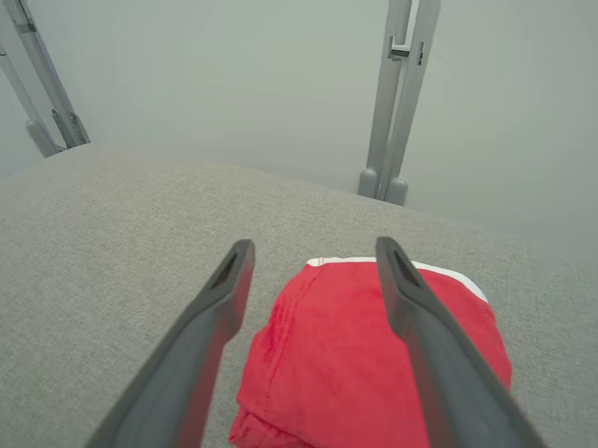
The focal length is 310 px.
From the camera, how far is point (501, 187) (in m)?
0.594

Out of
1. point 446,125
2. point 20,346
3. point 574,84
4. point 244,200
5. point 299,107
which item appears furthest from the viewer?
point 299,107

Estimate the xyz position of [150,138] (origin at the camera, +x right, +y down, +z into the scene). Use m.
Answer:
(-0.462, -0.267, 0.958)

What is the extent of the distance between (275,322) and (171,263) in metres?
0.152

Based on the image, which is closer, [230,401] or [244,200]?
[230,401]

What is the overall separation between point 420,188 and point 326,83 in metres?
0.300

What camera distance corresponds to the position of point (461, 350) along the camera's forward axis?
67 mm

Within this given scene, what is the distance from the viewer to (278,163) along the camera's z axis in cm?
80.8

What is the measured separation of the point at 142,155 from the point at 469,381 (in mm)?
556

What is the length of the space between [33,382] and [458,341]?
302 millimetres

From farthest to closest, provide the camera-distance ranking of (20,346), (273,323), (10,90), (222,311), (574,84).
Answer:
(10,90)
(574,84)
(20,346)
(273,323)
(222,311)

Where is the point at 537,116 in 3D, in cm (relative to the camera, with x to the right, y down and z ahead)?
(40.0, -18.1, 49.7)

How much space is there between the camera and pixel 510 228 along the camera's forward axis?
2.086ft

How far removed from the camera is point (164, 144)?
3.080 feet

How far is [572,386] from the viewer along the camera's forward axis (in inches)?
8.58

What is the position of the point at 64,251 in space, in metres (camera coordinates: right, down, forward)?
(-0.251, 0.030, 0.327)

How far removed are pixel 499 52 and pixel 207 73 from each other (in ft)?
1.969

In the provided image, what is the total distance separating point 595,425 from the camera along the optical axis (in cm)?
19.8

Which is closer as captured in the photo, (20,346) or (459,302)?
(459,302)

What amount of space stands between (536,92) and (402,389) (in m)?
0.538

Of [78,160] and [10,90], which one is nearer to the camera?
[78,160]

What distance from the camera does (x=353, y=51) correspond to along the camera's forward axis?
0.571 metres

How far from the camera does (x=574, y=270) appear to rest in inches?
12.28
